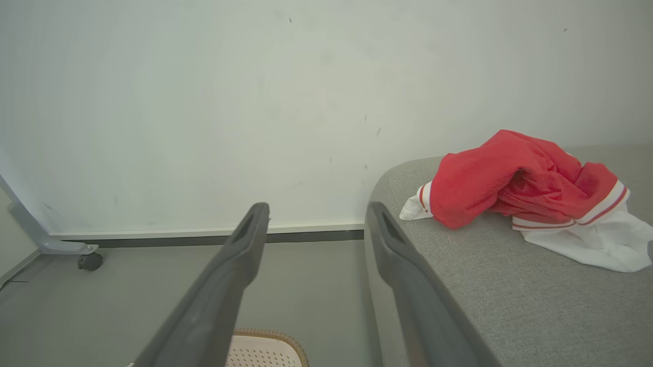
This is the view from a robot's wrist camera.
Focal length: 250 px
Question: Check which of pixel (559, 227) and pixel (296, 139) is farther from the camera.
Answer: Pixel (296, 139).

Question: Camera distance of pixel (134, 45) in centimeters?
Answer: 52.1 cm.

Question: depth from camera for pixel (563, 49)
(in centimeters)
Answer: 48.0 cm.

